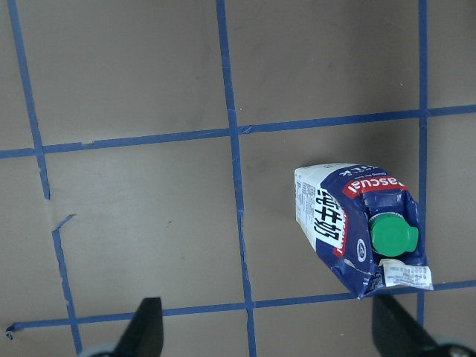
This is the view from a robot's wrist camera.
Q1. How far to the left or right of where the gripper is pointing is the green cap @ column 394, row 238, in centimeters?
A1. right by 10.4 cm

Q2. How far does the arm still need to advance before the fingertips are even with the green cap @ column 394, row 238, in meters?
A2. approx. 0.100 m

